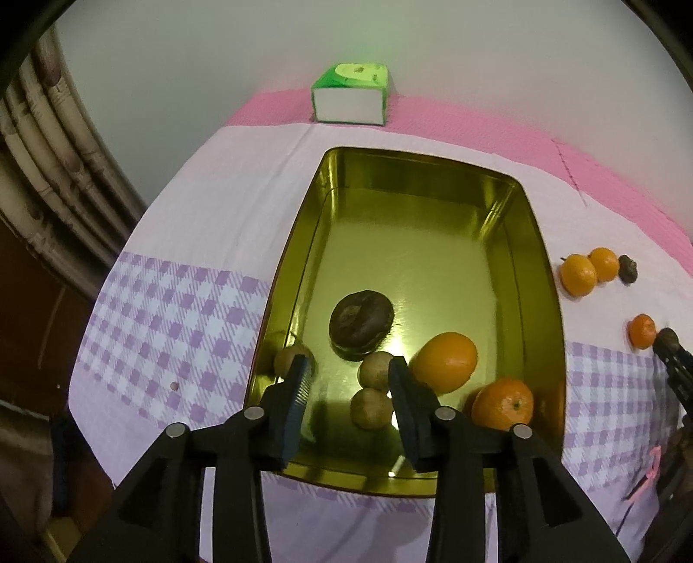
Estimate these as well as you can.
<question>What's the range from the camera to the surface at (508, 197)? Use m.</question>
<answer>approximately 0.198 m</answer>
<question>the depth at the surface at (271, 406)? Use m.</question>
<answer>approximately 0.083 m</answer>
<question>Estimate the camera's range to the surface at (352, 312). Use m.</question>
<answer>approximately 0.155 m</answer>
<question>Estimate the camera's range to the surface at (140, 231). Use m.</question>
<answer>approximately 0.233 m</answer>
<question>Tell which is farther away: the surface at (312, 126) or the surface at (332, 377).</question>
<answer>the surface at (312, 126)</answer>
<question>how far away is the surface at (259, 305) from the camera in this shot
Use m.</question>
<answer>approximately 0.189 m</answer>
